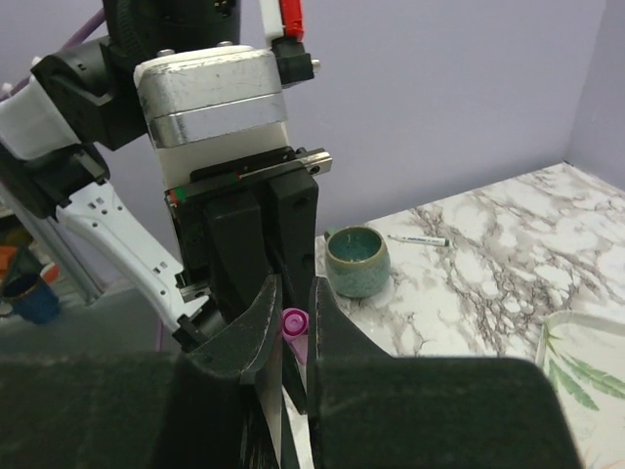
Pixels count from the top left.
farther one between point [535, 161] and point [71, 348]:
point [535, 161]
3D distance between point [146, 138] and point [33, 32]:
188 mm
spatial distance point [219, 191] to point [71, 348]:
624 mm
point [249, 323] z-depth:
97 mm
point [146, 138] depth value:
618 mm
depth diff point [355, 106] - point [219, 191]:
521 mm
distance from camera to point [33, 32]:
490 mm
3D dist point [535, 161] to point [355, 106]:
482 mm
